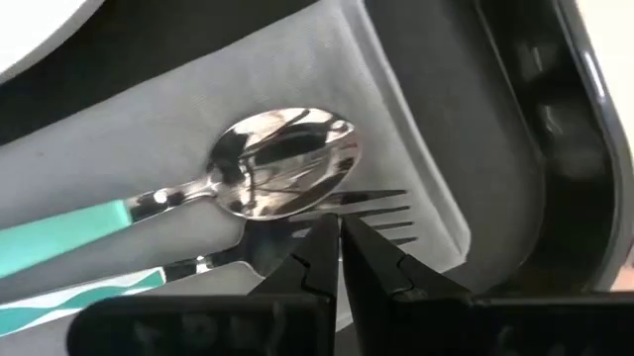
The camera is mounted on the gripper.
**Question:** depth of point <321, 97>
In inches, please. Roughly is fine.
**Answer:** 5in

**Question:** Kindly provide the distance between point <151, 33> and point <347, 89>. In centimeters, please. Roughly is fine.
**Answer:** 8cm

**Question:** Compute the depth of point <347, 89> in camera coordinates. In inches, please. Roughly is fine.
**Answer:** 5in

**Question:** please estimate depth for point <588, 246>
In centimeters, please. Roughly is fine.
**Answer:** 14cm

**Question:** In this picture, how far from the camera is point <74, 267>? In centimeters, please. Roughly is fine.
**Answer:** 11cm

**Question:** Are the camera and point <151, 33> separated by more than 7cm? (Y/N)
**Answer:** Y

